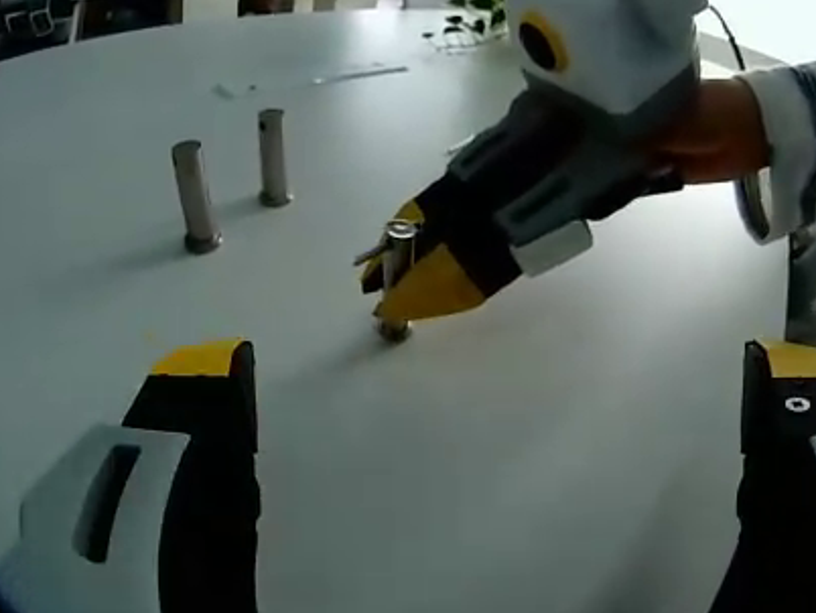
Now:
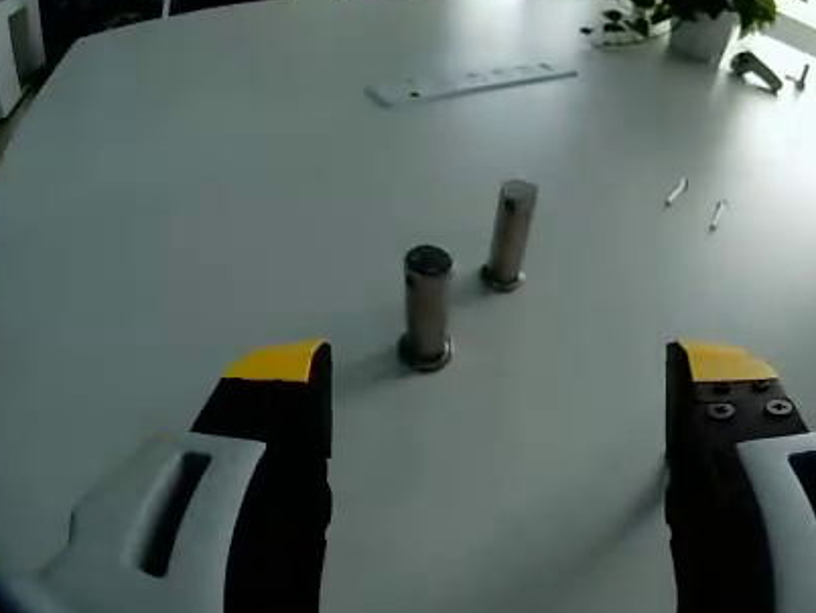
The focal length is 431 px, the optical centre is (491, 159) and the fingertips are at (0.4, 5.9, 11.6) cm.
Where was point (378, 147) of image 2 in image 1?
[224, 140]
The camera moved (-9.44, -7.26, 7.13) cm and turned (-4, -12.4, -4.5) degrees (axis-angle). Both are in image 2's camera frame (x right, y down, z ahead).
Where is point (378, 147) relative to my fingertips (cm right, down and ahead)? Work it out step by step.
In image 1: (224, 140)
Lens distortion: too large to triangulate
Depth by eye ≈ 34.8 cm
Right of the camera ≈ -9.4 cm
Down from the camera ≈ -1.0 cm
Offset = (right, down, depth) - fingertips = (-9.4, -1.0, 34.8) - (0.4, 5.9, 11.6) = (-9.8, -6.9, 23.2) cm
Would closing now pinch that exact spot? no
